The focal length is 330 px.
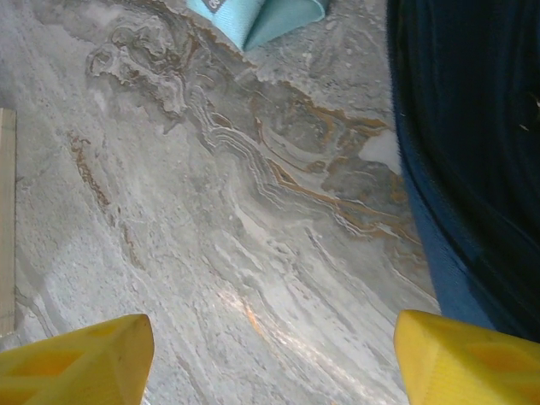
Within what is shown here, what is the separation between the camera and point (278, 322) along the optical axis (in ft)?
0.580

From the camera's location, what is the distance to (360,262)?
0.528ft

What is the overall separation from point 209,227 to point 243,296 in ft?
0.146

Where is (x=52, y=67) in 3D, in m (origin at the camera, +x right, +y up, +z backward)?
(-0.174, 0.108, -0.264)

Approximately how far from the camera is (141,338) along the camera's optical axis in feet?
0.287

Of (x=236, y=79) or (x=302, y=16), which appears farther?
(x=236, y=79)

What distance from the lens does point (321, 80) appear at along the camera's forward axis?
0.172m

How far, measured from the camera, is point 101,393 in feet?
0.224

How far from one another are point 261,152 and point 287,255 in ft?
0.189

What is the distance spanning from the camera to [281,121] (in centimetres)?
18.1

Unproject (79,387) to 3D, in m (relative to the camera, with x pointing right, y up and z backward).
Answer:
(-0.035, -0.034, -0.061)

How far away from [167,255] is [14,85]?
219mm

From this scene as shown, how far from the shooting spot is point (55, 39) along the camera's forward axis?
264mm

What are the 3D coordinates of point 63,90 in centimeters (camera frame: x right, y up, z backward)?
(-16.1, 8.7, -25.7)

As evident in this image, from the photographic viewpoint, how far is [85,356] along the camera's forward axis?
6.8cm

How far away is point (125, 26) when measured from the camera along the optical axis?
0.233 metres

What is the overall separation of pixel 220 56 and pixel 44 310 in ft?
0.760

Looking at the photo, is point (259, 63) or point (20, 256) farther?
point (20, 256)

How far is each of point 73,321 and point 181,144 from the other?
0.156 m

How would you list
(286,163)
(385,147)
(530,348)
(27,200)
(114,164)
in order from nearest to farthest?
(530,348) < (385,147) < (286,163) < (114,164) < (27,200)

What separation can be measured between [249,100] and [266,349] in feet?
0.451

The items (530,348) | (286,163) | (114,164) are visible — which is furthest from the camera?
(114,164)
